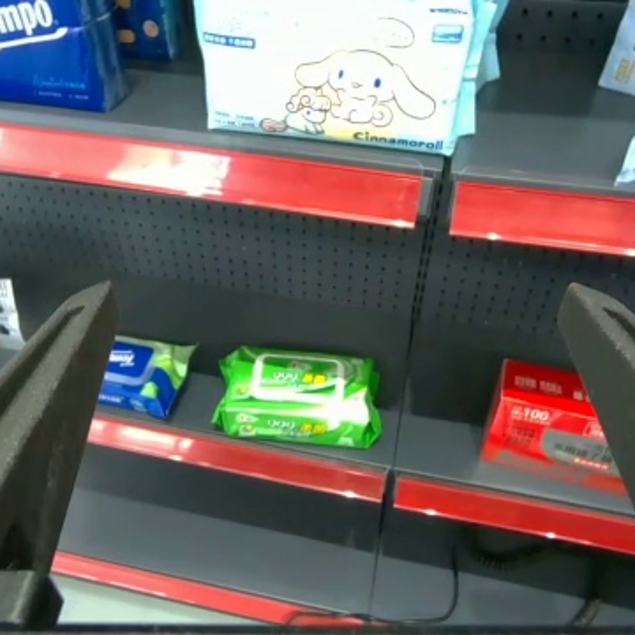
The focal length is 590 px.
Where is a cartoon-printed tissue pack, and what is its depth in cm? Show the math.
Position in the image: (344, 71)
Edges: (207, 77), (482, 77)
Apparent size = 482 - 207 = 275 px
Real size ≈ 21.3 cm
Depth = focal length × real size / apparent size = 590 × 21.3 / 275 = 45.7 cm
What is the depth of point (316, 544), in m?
0.998
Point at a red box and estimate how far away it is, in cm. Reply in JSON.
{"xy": [544, 429], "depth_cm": 66.5}
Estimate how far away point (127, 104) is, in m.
0.518
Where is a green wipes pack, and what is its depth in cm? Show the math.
Position in the image: (297, 397)
Edges: (227, 390), (373, 404)
Apparent size = √((373 - 227)² + (404 - 390)²) = 147 px
Real size ≈ 17.7 cm
Depth = focal length × real size / apparent size = 590 × 17.7 / 147 = 71.0 cm
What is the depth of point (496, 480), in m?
0.700
